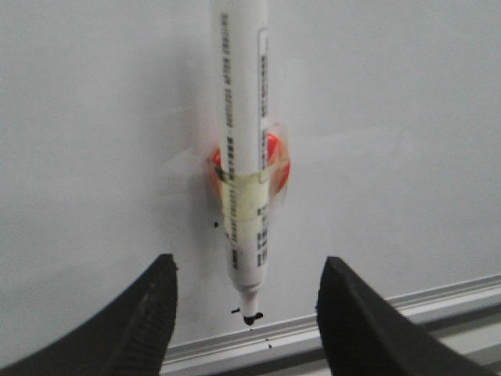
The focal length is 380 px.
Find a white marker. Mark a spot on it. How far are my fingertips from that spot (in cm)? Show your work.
Where the fingertips would meet: pixel (249, 282), depth ≈ 11.6 cm
White marker: pixel (239, 21), depth ≈ 10.0 cm
Ahead = object depth - fingertip depth = 10.0 - 11.6 = -1.6 cm
Right of the fingertips ≈ -0.3 cm
Down from the fingertips ≈ -7.2 cm
Straight-line distance = sqrt(ahead^2 + right^2 + down^2) = sqrt((-1.6)^2 + (-0.3)^2 + (-7.2)^2) = 7.4 cm
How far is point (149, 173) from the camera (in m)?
0.135
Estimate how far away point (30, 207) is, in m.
0.128
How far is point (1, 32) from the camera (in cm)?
10.4
